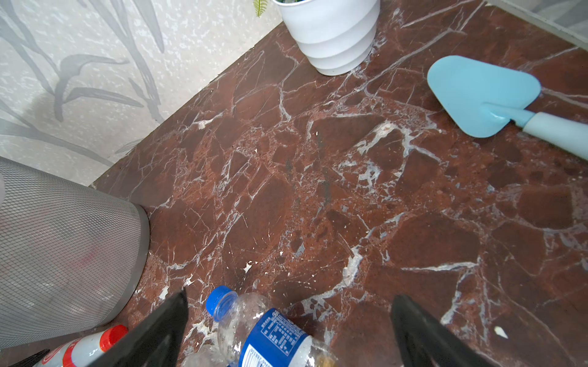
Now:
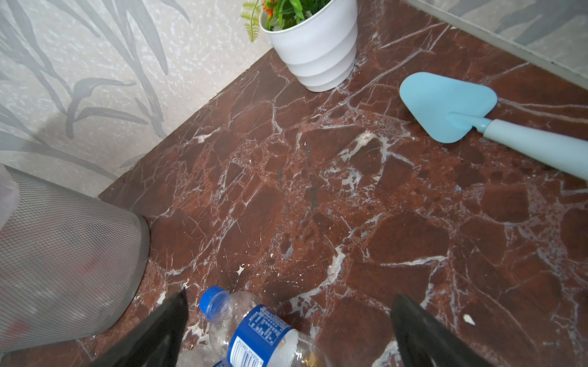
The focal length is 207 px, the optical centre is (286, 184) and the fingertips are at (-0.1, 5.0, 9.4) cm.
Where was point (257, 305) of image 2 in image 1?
[268, 308]
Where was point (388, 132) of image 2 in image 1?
[411, 123]
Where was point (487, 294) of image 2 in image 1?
[522, 306]
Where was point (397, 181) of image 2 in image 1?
[421, 178]
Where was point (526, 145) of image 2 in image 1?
[574, 143]
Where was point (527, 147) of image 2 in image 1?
[574, 145]
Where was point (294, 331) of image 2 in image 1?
[309, 338]
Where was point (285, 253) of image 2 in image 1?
[296, 252]
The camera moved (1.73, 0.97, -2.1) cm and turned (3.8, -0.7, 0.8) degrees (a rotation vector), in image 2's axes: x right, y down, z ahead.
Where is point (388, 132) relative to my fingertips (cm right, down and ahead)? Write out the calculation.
Match in image 1: (411, 123)
Lens distortion: small
With the camera's turn undone = (411, 123) rotated by (-3.8, 0.7, -0.8) degrees = (411, 136)
Shift in x = 411 − 388 = 23 px
Pixels from centre = 411 − 286 = 125 px
Depth = (focal length × move right − pixels from centre × move ahead) ÷ shift = (207 × 1.73 − 125 × (-2.1)) ÷ 23 = (358.11 − (-262.5)) ÷ 23 = 620.61 ÷ 23 = 27.0 cm
Right of the camera ≈ 13.4 cm
Down from the camera ≈ -6.4 cm
From the fingertips = (right, down, depth) − fingertips = (13.4, -6.4, 27.0) − (-0.1, 5.0, 9.4) = (13.5, -11.4, 17.6) cm
Would closing now pinch that exact spot? no
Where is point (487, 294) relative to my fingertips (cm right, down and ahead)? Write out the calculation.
Match in image 1: (522, 306)
Lens distortion: small
With the camera's turn undone = (522, 306) rotated by (-3.8, 0.7, -0.8) degrees = (540, 324)
Shift in x = 540 − 487 = 53 px
Pixels from centre = 540 − 286 = 254 px
Depth = (focal length × move right − pixels from centre × move ahead) ÷ shift = (207 × 1.73 − 254 × (-2.1)) ÷ 53 = (358.11 − (-533.4)) ÷ 53 = 891.51 ÷ 53 = 16.8 cm
Right of the camera ≈ 16.4 cm
Down from the camera ≈ 8.4 cm
From the fingertips = (right, down, depth) − fingertips = (16.4, 8.4, 16.8) − (-0.1, 5.0, 9.4) = (16.5, 3.4, 7.4) cm
Would closing now pinch that exact spot? no
